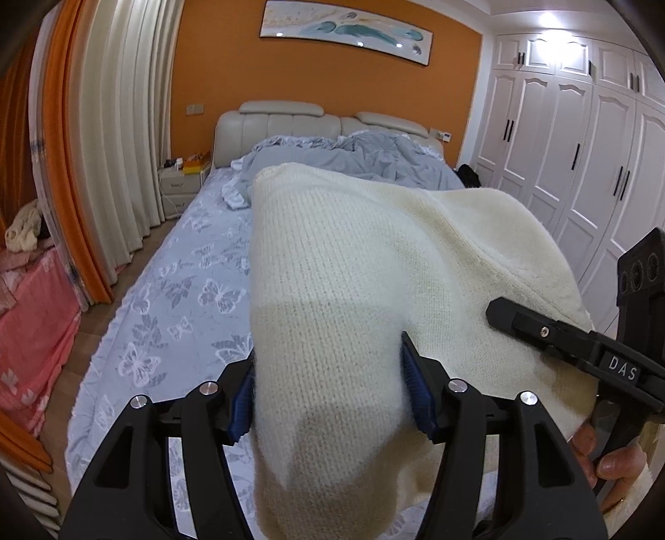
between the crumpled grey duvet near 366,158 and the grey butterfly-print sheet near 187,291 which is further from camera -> The crumpled grey duvet
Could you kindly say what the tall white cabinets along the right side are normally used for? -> They are normally used for storing clothes and other household belongings.
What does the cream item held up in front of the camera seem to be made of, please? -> It seems to be made of a soft knitted fabric, such as wool or a similar yarn.
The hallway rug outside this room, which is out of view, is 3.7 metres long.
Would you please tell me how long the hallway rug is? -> The hallway rug is 3.7 metres long.
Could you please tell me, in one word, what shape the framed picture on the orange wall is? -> Rectangular
